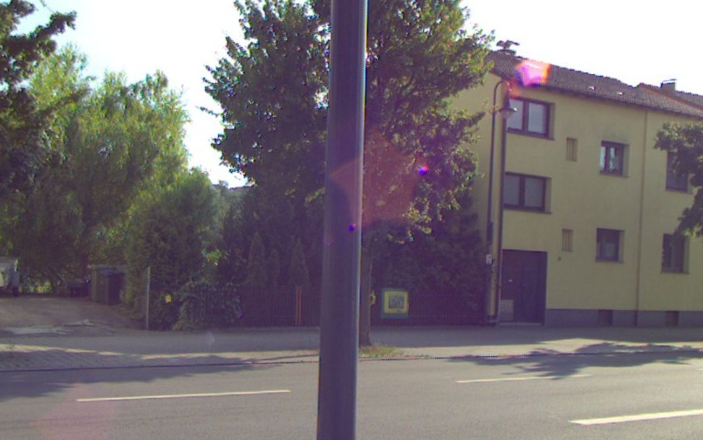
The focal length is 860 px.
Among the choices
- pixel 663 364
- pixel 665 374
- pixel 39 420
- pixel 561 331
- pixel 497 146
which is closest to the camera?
pixel 39 420

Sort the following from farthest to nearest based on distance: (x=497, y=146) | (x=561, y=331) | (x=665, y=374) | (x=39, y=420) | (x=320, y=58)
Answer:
(x=497, y=146), (x=561, y=331), (x=665, y=374), (x=39, y=420), (x=320, y=58)

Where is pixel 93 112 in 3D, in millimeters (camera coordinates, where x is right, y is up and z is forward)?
(-9252, 3713, 30343)

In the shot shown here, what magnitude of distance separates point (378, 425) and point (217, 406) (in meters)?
1.92

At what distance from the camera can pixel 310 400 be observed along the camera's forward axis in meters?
10.2

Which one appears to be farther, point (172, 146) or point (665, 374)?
point (172, 146)

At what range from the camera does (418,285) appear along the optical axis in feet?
81.6

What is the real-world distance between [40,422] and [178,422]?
4.34 feet

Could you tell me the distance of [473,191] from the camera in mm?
26432

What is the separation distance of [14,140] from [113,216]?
45.8 ft

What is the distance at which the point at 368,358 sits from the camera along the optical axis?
15783 mm

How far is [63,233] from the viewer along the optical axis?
1115 inches

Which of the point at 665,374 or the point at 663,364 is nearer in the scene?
the point at 665,374

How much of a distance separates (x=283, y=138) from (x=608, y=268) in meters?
16.1

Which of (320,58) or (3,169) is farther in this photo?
(3,169)

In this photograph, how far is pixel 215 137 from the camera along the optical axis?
54.5 ft

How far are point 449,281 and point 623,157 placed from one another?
8476 mm

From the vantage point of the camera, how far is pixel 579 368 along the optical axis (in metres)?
14.7

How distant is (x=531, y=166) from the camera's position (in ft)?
88.7

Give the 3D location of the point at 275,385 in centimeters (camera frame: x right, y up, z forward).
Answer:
(-105, -215, 1151)

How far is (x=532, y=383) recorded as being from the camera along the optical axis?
12.6 m

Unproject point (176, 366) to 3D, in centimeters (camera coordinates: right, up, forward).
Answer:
(-279, -223, 1332)

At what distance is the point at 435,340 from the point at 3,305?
413 inches
